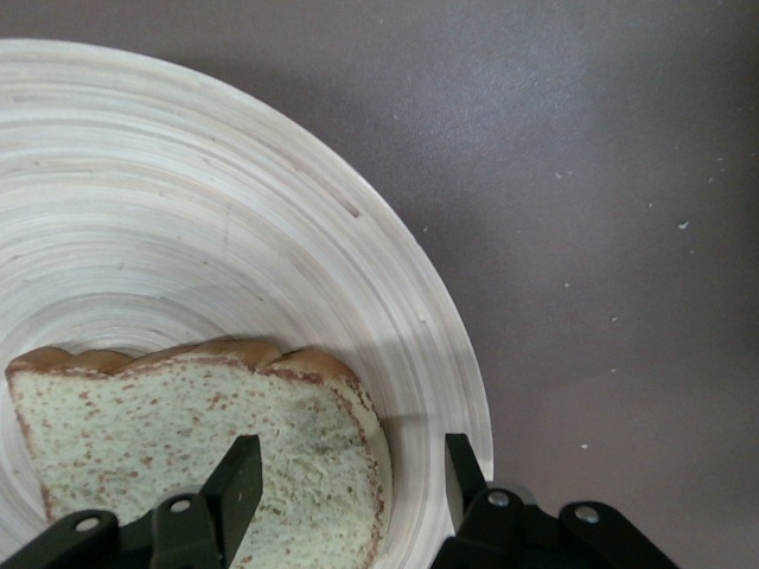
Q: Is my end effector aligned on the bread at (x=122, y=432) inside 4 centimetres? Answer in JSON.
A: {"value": false}
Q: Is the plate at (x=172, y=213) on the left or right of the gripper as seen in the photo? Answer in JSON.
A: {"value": "left"}
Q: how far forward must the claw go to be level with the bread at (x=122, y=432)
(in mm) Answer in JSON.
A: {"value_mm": 16}
